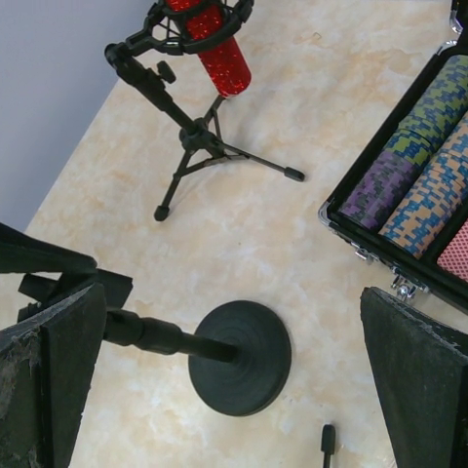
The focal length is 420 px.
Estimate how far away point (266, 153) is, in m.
0.494
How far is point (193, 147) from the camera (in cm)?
47.5
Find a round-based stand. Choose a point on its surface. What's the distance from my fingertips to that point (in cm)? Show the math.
Where the fingertips would meet: pixel (232, 295), depth ≈ 14.9 cm
Round-based stand: pixel (239, 385), depth ≈ 39.4 cm
Ahead = object depth − fingertip depth = 39.4 − 14.9 = 24.5 cm
Right of the fingertips ≈ 0.0 cm
Down from the fingertips ≈ 11.9 cm
Distance = √(ahead² + right² + down²) = √(24.5² + 0.0² + 11.9²) = 27.2 cm
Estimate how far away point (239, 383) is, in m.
0.394
